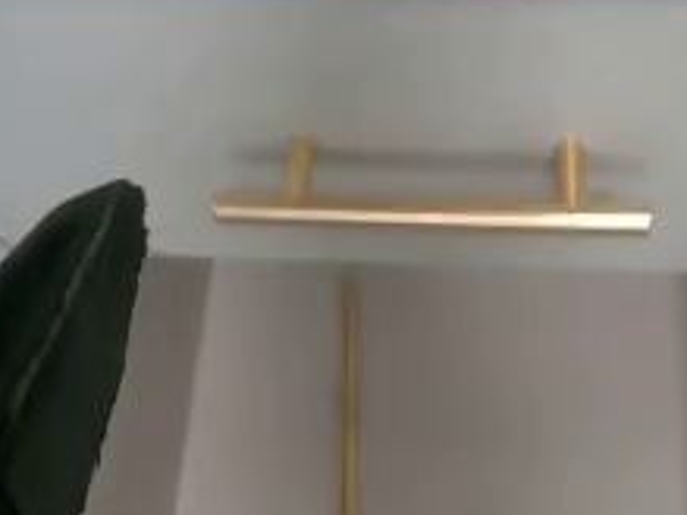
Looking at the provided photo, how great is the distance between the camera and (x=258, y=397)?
606 millimetres

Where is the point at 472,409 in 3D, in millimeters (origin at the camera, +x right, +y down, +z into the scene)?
(76, 89, 595)

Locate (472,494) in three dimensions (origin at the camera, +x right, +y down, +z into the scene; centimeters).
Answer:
(7.4, 13.4, 57.9)

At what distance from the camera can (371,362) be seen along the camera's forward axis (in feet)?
2.007

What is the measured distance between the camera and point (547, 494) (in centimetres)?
57.3

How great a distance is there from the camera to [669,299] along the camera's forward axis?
59.6 cm

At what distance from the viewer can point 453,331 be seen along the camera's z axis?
612 mm

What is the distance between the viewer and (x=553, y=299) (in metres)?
0.610

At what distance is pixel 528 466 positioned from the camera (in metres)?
0.580

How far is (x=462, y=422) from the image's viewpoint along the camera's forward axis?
0.593 m

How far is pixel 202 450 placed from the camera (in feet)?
1.964

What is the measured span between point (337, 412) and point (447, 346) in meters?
0.075

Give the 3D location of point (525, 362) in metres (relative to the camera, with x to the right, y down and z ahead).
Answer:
(0.109, 0.062, 0.601)
